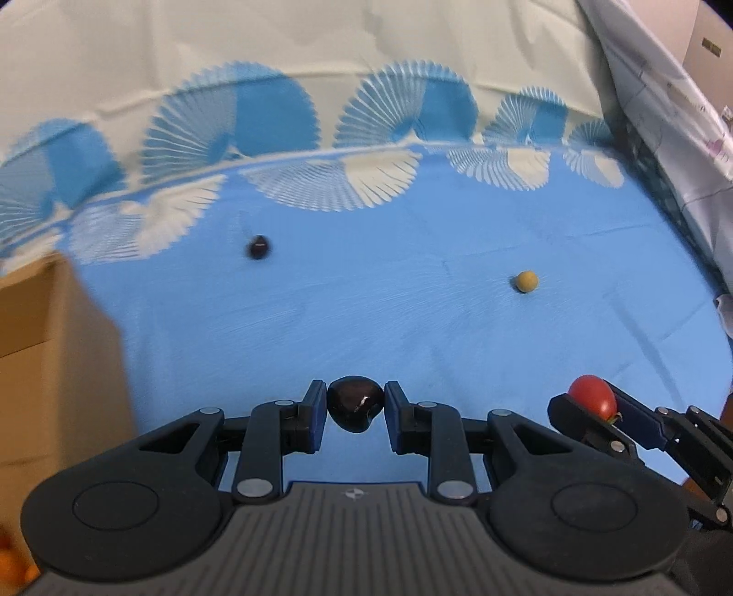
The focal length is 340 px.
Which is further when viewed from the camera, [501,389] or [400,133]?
[400,133]

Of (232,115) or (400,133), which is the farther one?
(400,133)

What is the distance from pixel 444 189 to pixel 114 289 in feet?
1.525

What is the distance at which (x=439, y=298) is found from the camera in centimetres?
36.2

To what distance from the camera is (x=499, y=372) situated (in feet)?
1.035

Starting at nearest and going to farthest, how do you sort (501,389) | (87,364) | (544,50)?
(87,364), (501,389), (544,50)

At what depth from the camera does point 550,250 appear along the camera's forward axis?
42.4 cm

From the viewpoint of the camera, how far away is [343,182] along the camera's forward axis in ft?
1.498

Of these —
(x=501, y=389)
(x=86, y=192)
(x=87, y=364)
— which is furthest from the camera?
(x=86, y=192)

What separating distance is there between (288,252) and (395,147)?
0.280 m

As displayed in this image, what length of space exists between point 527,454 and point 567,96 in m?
0.804

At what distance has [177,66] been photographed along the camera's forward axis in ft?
1.040

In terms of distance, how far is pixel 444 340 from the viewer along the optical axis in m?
0.333

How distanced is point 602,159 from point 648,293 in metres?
0.426

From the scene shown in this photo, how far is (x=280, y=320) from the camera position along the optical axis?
33.1 centimetres

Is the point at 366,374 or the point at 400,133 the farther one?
the point at 400,133

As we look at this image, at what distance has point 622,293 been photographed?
392 millimetres

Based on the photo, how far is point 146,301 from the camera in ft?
1.073

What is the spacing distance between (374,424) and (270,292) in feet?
0.558

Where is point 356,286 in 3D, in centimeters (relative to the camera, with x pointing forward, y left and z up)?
(36.2, 0.2, 2.1)

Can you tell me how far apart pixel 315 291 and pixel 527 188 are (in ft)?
1.329

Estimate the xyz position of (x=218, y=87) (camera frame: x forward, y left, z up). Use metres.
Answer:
(0.361, 0.186, 0.294)

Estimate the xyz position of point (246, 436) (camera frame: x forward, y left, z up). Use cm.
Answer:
(8.0, 2.9, -3.4)
